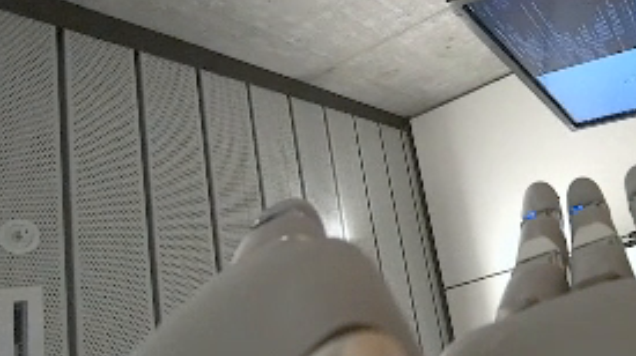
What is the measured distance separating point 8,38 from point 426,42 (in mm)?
1250

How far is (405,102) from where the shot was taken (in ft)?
8.32

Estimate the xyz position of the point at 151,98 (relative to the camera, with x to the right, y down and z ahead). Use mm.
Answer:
(-455, -223, 1751)

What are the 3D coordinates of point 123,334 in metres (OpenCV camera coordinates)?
(-0.441, 0.351, 1.506)

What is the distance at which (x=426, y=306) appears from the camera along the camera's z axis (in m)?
2.39

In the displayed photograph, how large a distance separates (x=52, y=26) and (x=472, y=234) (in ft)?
5.74

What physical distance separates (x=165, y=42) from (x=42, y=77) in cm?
38.1

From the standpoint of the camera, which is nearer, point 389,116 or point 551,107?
point 551,107

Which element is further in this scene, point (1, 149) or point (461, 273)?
point (461, 273)

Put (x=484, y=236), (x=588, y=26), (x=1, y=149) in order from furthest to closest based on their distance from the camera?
(x=484, y=236), (x=1, y=149), (x=588, y=26)

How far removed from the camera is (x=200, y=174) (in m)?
1.79

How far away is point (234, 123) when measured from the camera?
1.94m

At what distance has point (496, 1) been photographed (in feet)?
2.27

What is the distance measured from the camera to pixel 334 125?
2.30 metres

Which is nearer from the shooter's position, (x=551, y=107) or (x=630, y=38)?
(x=630, y=38)

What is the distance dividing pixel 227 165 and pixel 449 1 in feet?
4.12

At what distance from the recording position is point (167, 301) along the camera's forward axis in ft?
5.27

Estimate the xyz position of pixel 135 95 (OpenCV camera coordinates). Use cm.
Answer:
(-48.8, -22.4, 172.1)

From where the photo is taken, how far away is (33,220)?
1.45 metres

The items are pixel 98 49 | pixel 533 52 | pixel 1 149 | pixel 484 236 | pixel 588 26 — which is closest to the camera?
pixel 588 26

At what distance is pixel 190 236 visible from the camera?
5.588 feet

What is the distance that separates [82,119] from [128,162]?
14.7 centimetres

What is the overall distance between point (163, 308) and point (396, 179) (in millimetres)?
1233
